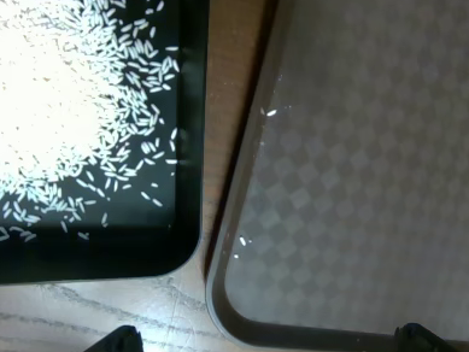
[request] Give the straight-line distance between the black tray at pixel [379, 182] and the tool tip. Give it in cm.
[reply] 21.2 cm
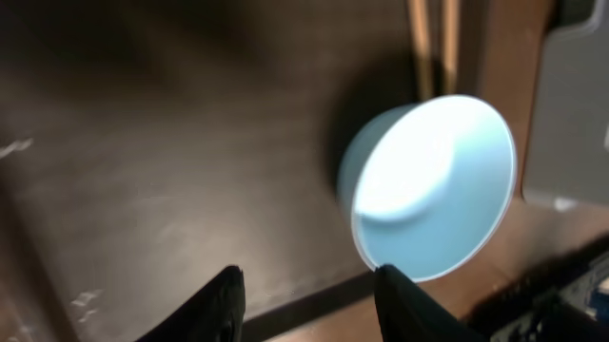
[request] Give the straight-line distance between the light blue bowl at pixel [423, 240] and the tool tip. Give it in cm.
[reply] 15.9 cm
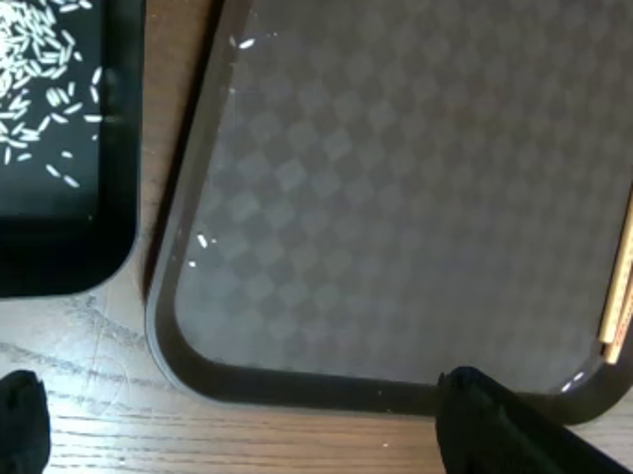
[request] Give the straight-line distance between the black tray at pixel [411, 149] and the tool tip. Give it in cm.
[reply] 21.2 cm
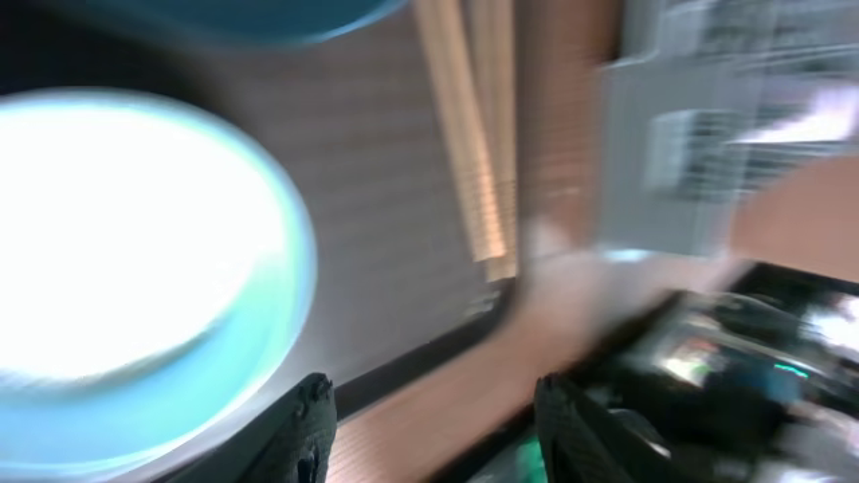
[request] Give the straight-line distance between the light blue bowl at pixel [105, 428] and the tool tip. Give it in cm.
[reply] 13.4 cm
